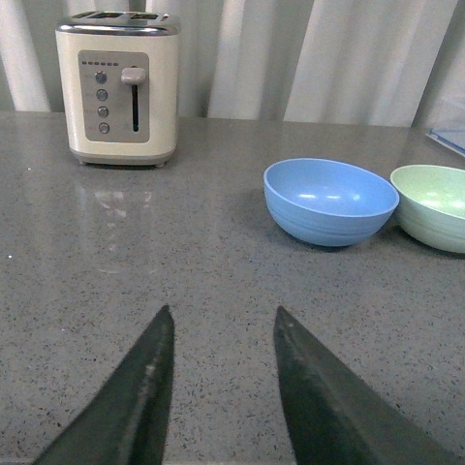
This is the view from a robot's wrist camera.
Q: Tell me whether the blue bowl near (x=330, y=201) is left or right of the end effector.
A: Going by the photo, right.
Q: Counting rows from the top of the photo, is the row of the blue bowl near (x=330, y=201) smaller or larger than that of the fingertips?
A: The row number is smaller for the blue bowl near (x=330, y=201).
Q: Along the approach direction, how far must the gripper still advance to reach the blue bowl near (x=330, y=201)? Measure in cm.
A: About 33.2 centimetres.
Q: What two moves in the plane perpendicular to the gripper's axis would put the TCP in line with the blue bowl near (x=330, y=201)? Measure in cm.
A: Go 16.4 centimetres to the right and 11.7 centimetres down.
